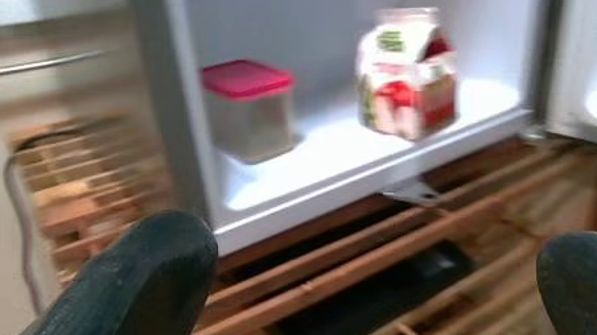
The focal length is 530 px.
More than 6 centimetres wide: is that true of the small carton at [404, 58]? Return a boolean. true
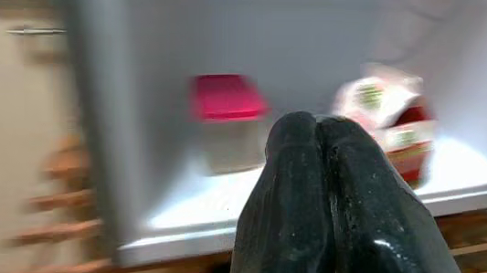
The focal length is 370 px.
More than 3 centimetres wide: is that true of the pink container at [230, 110]? Return a boolean. true
